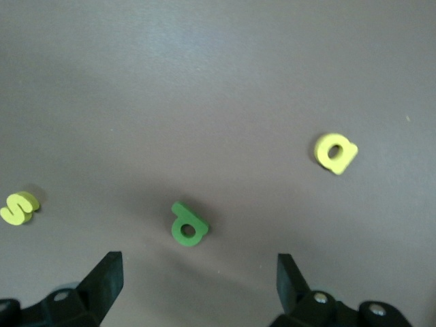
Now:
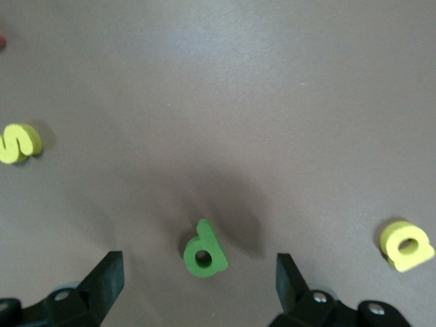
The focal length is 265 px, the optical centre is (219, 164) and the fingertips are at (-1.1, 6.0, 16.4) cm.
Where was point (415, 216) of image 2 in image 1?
[333, 127]
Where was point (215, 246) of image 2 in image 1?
[192, 218]
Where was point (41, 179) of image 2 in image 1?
[48, 226]
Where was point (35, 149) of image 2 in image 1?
[34, 206]
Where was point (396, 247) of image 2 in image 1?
[327, 156]
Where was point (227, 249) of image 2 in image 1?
[205, 216]
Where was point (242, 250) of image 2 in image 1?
[218, 213]
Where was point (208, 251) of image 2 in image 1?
[189, 224]
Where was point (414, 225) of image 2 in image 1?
[333, 133]
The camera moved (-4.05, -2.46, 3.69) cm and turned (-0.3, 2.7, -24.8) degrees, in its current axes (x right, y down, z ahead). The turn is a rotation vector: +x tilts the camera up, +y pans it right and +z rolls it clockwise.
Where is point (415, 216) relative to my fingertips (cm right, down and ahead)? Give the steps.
Same point in image 1: (333, 127)
Lens distortion: small
Corrected for the turn = (333, 127) rotated by (0.3, -2.7, 24.8) degrees = (324, 174)
Shift in x = 324 - 415 = -91 px
Pixels from centre = 324 - 219 = 105 px
Depth = (focal length × move right - pixels from centre × move ahead) / shift = (265 × (-4.05) - 105 × 3.69) / (-91) = (-1073.25 - 387.45) / (-91) = -1460.7 / (-91) = 16.1 cm
Right of the camera ≈ 12.1 cm
Down from the camera ≈ 3.2 cm
Offset = (right, down, depth) - fingertips = (12.1, 3.2, 16.1) - (-1.1, 6.0, 16.4) = (13.2, -2.8, -0.3) cm
Between the fingers? no
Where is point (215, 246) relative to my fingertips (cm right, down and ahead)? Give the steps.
Same point in image 1: (192, 218)
Lens distortion: small
Corrected for the turn = (192, 218) rotated by (0.3, -2.7, 24.8) degrees = (160, 198)
Shift in x = 160 - 215 = -55 px
Pixels from centre = 160 - 219 = -59 px
Depth = (focal length × move right - pixels from centre × move ahead) / shift = (265 × (-4.05) - (-59) × 3.69) / (-55) = (-1073.25 - (-217.71)) / (-55) = -855.54 / (-55) = 15.6 cm
Right of the camera = (x - centre x) × depth / focal length = (215 - 219) × 15.6 / 265 = -0.2 cm
Down from the camera = (y - centre y) × depth / focal length = (246 - 164) × 15.6 / 265 = 4.8 cm
Offset = (right, down, depth) - fingertips = (-0.2, 4.8, 15.6) - (-1.1, 6.0, 16.4) = (0.9, -1.2, -0.8) cm
Between the fingers? maybe
